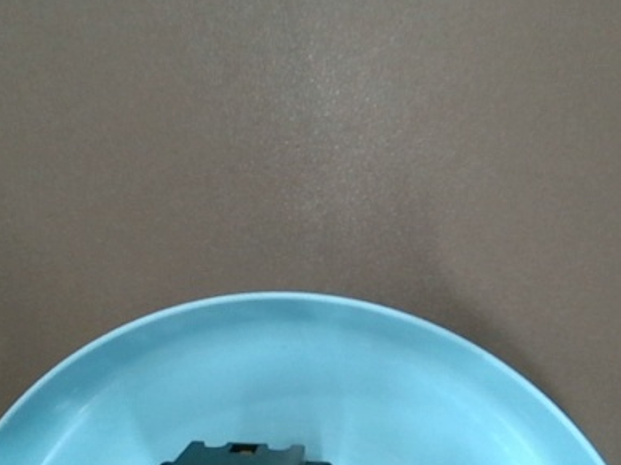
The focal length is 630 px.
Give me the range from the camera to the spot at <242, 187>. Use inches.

roughly 6.8 inches

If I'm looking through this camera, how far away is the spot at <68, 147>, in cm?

roughly 17.4 centimetres

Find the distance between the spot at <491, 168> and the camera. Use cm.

roughly 17.1 centimetres

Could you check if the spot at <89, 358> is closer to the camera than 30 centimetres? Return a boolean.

true

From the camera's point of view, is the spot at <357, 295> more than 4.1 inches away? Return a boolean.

true

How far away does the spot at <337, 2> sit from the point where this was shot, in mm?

roughly 175 millimetres

